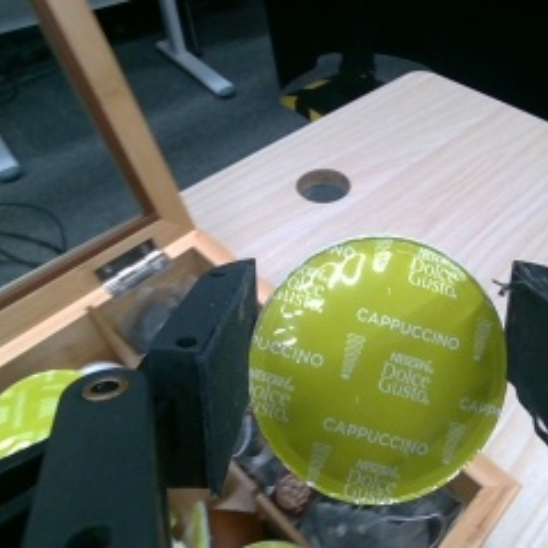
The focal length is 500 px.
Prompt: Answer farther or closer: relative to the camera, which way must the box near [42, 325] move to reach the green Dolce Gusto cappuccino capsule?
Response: closer

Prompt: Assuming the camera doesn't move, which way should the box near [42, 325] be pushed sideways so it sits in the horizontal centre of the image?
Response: right

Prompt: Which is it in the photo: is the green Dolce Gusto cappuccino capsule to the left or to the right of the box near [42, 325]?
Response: right

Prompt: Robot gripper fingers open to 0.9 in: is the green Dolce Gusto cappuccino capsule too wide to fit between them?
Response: Yes.

